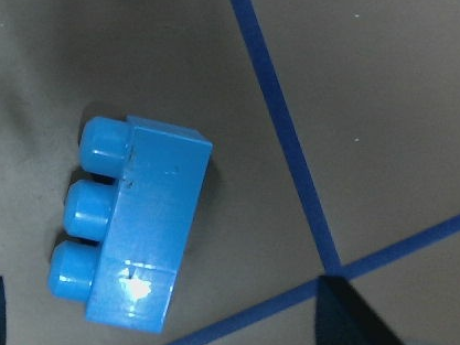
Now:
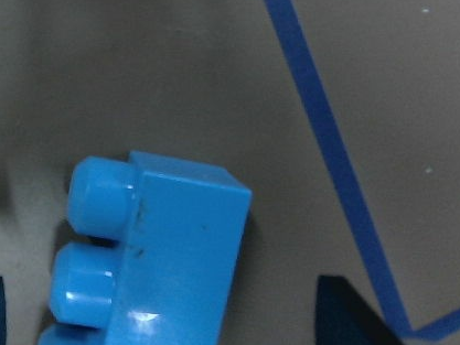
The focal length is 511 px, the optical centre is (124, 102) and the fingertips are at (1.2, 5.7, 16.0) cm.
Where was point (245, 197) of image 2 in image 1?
[208, 148]
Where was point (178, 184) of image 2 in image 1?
[158, 136]
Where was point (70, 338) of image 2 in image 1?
[76, 250]
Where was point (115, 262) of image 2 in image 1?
[112, 194]
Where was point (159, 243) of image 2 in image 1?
[144, 179]
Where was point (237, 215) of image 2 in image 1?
[201, 161]
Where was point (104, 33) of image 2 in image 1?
[112, 26]
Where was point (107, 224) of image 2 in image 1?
[107, 166]
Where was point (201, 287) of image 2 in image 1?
[173, 212]
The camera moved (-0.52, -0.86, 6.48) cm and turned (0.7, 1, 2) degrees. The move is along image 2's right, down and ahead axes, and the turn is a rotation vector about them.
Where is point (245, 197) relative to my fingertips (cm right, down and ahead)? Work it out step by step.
Same point in image 1: (208, 148)
Lens distortion: small
Corrected for the turn = (208, 148) rotated by (-0.7, -1, -2) degrees = (201, 151)
Disparity in y = 151 − 197 = -46 px
Pixels from centre = 151 − 102 = 49 px
Depth = (focal length × move down − pixels from centre × move ahead) ÷ disparity = (511 × (-0.86) − 49 × 6.48) ÷ (-46) = (-439.46 − 317.52) ÷ (-46) = -756.98 ÷ (-46) = 16.5 cm
Right of the camera = (x − centre x) × depth ÷ focal length = (245 − 124) × 16.5 ÷ 511 = 3.9 cm
Down from the camera = (y − centre y) × depth ÷ focal length = (197 − 102) × 16.5 ÷ 511 = 3.1 cm
From the fingertips = (right, down, depth) − fingertips = (3.9, 3.1, 16.5) − (1.2, 5.7, 16.0) = (2.7, -2.6, 0.5) cm
Between the fingers? no
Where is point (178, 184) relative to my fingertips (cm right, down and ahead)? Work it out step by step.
Same point in image 1: (158, 136)
Lens distortion: small
Corrected for the turn = (158, 136) rotated by (-0.7, -1, -2) degrees = (150, 141)
Disparity in y = 141 − 184 = -43 px
Pixels from centre = 141 − 102 = 39 px
Depth = (focal length × move down − pixels from centre × move ahead) ÷ disparity = (511 × (-0.86) − 39 × 6.48) ÷ (-43) = (-439.46 − 252.72) ÷ (-43) = -692.18 ÷ (-43) = 16.1 cm
Right of the camera = (x − centre x) × depth ÷ focal length = (178 − 124) × 16.1 ÷ 511 = 1.7 cm
Down from the camera = (y − centre y) × depth ÷ focal length = (184 − 102) × 16.1 ÷ 511 = 2.6 cm
From the fingertips = (right, down, depth) − fingertips = (1.7, 2.6, 16.1) − (1.2, 5.7, 16.0) = (0.5, -3.1, 0.1) cm
Between the fingers? no
